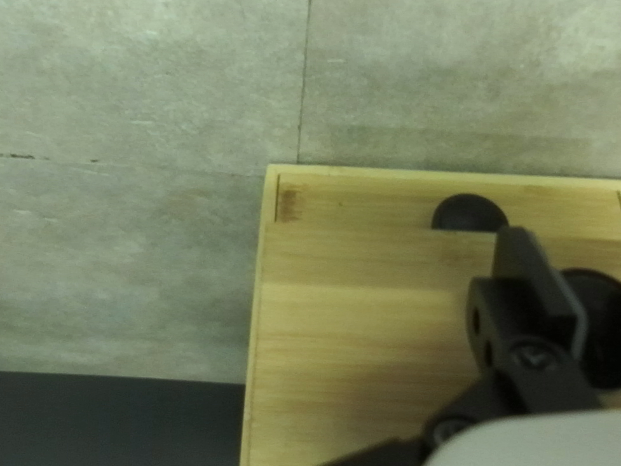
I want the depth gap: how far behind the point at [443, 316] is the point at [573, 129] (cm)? approximately 11.0 cm
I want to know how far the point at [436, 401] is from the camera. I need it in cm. approximately 17.2 cm
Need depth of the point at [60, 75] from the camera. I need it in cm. approximately 27.7 cm
